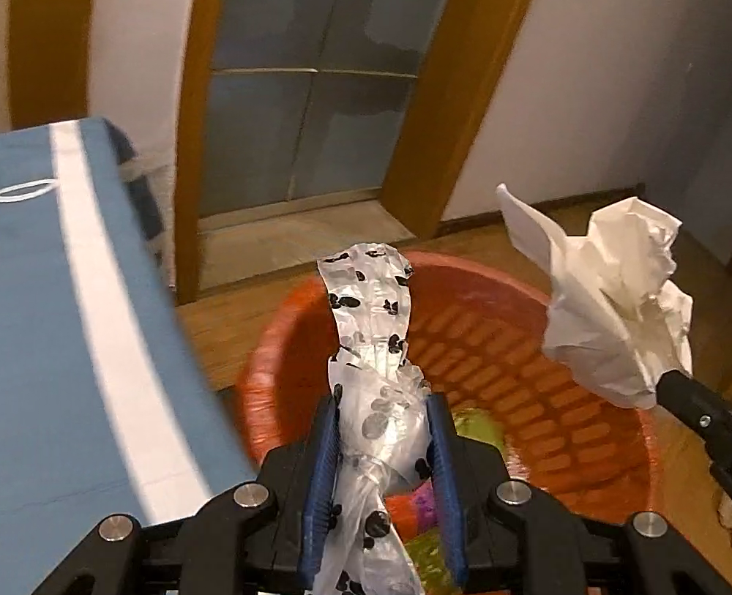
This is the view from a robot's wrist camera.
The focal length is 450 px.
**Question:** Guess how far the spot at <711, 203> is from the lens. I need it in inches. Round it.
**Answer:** 129

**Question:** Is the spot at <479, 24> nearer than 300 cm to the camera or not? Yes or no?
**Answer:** Yes.

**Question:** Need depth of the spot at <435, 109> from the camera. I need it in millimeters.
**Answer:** 1517

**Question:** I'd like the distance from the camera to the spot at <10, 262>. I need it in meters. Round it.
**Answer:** 0.22

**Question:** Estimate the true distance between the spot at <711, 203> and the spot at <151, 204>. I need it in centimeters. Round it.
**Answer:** 456

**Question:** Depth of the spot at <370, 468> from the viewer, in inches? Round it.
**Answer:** 4

